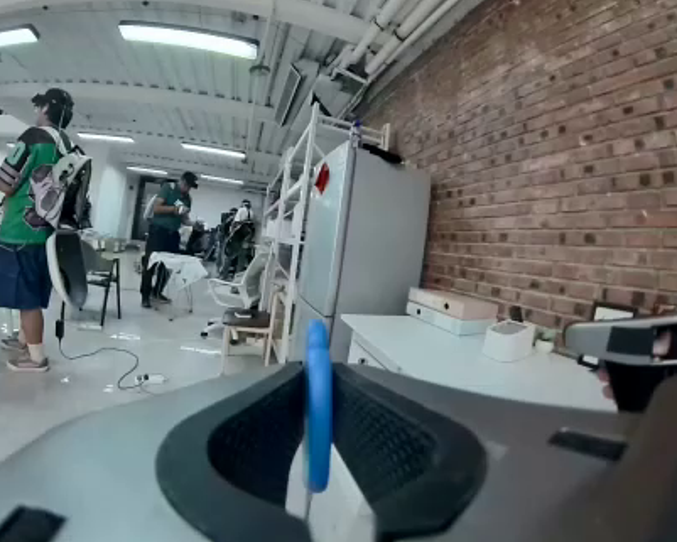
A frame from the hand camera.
Need the camera-distance difference: point [169, 83] minus the scissors at [316, 401]. In m, please. Use a full sentence.
Depth-wise, point [169, 83] exceeds the scissors at [316, 401] by 2.3 m.
Please estimate how far point [169, 83] lies from the scissors at [316, 401]. In m, please. Use a full sentence.
Measured point to point, point [169, 83] and the scissors at [316, 401] are 4.1 m apart.
For this image, determine the depth of point [216, 173]. In m, please. Use a full sentence.
Point [216, 173] appears at a camera distance of 3.9 m.
Has point [194, 124] got more than 7 m of space between it and the camera? Reply YES or NO.
NO
I'm trying to tell which is farther from the camera, point [529, 384] or point [297, 292]. Use a full sentence.
Between point [529, 384] and point [297, 292], the more distant from the lens is point [297, 292].
I need the depth offset of point [269, 335] relative to point [433, 146], please. In m, please. Use a full sentence.
Subtracting the depth of point [433, 146] from that of point [269, 335] gives 0.3 m.
What's the as-the-crow-flies distance from point [529, 384] to point [216, 173] in m? Use a full sentence.
Between point [529, 384] and point [216, 173], the distance is 4.6 m.
Length of the straight line joining point [194, 124] and point [433, 146] in m? Use a full sentence.
The segment joining point [194, 124] and point [433, 146] has a length of 3.9 m.
